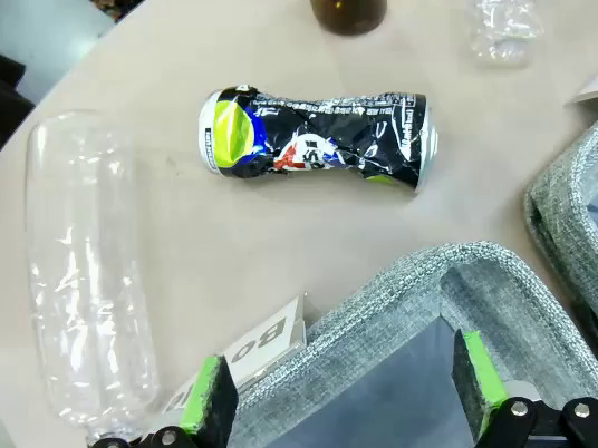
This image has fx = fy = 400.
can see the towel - false
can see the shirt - false
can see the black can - true
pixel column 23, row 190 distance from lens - 12.7 inches
